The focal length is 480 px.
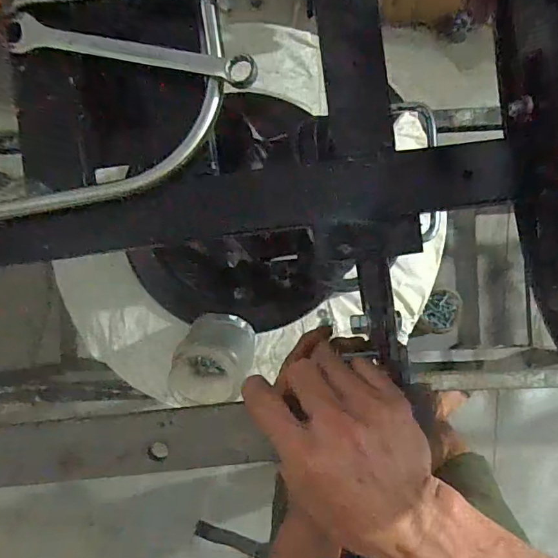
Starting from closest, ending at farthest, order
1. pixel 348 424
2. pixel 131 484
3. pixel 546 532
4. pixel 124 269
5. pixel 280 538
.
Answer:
pixel 348 424 → pixel 280 538 → pixel 124 269 → pixel 546 532 → pixel 131 484

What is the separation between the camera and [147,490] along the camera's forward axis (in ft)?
4.882

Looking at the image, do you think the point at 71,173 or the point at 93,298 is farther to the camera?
the point at 93,298

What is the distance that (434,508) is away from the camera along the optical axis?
0.268 metres

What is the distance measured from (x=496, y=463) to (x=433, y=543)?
4.023ft

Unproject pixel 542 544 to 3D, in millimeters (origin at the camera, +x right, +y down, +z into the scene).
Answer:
(733, 740, 1255)

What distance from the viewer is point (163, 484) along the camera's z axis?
1491 millimetres

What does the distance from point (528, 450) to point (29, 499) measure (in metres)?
1.535

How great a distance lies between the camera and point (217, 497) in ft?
4.448

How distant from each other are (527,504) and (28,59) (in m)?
1.482

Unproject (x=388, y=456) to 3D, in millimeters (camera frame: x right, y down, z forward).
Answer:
(63, 101, 265)

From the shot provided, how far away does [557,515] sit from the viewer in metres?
1.284

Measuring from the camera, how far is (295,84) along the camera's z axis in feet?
1.911

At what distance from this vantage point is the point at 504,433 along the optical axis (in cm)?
130.2

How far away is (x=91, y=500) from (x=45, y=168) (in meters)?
1.486

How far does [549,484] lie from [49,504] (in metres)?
1.533

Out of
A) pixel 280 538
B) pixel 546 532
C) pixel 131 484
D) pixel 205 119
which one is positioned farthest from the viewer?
pixel 131 484

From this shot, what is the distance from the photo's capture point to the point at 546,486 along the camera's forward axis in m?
1.292

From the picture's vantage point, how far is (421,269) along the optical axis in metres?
0.748

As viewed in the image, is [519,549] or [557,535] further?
[557,535]

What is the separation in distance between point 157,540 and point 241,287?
44.23 inches

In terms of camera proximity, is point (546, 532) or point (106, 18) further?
point (546, 532)

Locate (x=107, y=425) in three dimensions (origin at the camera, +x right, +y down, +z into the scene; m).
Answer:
(-0.111, 0.095, 0.311)
